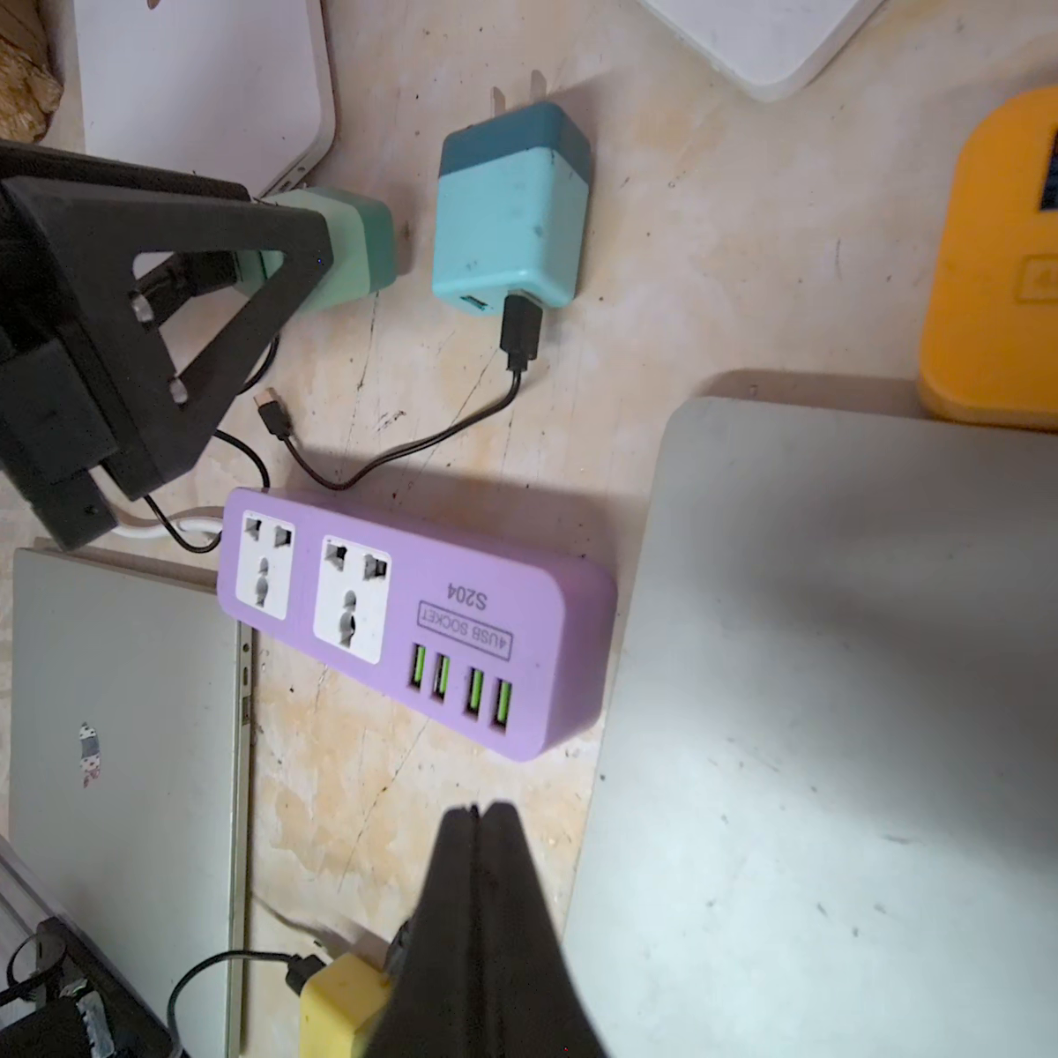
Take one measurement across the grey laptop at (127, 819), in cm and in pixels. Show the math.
Physical size ≈ 21.7 cm
Edges: (124, 979), (134, 572)
Size in pixels = sqrt((134 - 124)^2 + (979 - 572)^2) = 407 px
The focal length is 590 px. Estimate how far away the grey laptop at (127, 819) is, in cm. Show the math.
Distance from the camera = focal length * physical size / size in pixels = 590 * 21.7 / 407 = 31.5 cm
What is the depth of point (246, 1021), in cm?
28.3
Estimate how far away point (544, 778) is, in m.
0.186
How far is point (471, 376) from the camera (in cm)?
20.6
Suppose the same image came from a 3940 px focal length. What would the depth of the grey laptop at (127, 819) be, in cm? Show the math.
Distance from the camera = focal length * physical size / size in pixels = 3940 * 21.7 / 407 = 210.1 cm
